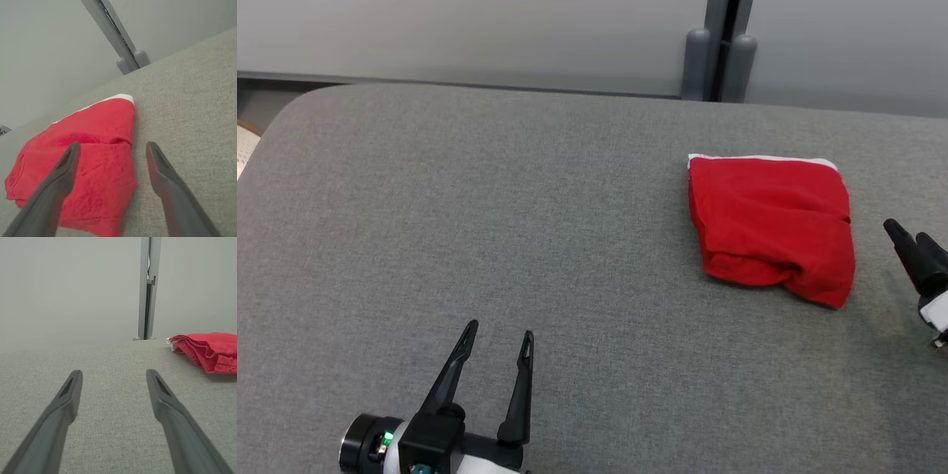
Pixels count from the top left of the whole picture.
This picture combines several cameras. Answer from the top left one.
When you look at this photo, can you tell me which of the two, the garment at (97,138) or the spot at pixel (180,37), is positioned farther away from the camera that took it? The spot at pixel (180,37).
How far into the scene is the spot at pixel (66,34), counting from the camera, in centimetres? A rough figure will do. 56 cm.
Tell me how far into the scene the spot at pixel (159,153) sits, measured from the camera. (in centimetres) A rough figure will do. 9 cm.
